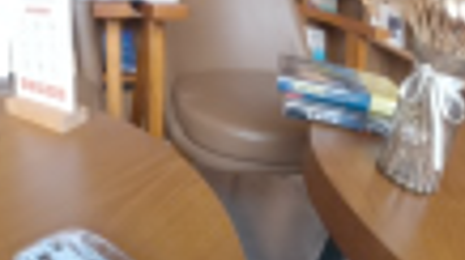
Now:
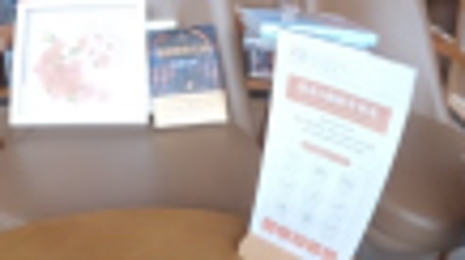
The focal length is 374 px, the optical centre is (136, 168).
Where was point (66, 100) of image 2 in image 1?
out of view
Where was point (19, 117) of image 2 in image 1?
out of view
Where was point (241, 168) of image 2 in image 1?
hidden
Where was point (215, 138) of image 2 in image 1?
hidden
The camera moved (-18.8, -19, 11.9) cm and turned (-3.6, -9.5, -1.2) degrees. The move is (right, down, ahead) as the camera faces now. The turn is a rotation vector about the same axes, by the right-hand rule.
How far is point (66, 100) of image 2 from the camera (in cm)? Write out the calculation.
In image 1: out of view, so can't triangulate
Depth by eye: about 79.1 cm
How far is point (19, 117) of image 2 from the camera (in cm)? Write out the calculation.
In image 1: out of view, so can't triangulate
Depth by eye: about 77.9 cm
